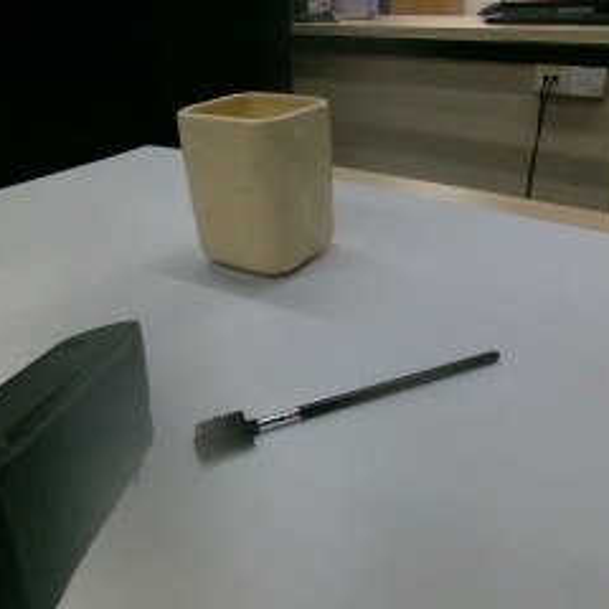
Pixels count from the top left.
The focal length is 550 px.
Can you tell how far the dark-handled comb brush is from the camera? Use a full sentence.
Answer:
The dark-handled comb brush lies at roughly 252 mm from the camera.
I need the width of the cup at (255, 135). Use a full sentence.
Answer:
A grasp on the cup at (255, 135) requires a jaw opening of about 97 mm.
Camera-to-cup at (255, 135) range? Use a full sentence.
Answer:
The depth at the cup at (255, 135) is 334 mm.
